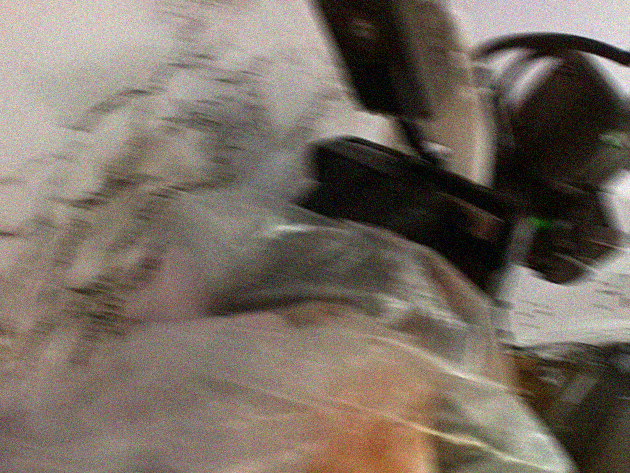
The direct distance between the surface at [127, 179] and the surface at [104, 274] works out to 0.029 metres.
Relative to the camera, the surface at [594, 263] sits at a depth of 0.175 metres.
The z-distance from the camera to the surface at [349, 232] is 0.098 metres.
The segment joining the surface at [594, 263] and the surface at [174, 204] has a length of 0.250 metres.
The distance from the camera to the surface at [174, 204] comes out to 0.105 metres.
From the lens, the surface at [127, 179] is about 0.088 metres away.
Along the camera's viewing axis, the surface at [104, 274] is 0.079 metres out.
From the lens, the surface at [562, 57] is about 0.109 metres away.
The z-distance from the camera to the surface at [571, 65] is 0.106 metres.
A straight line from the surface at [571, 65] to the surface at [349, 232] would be 0.131 metres long.
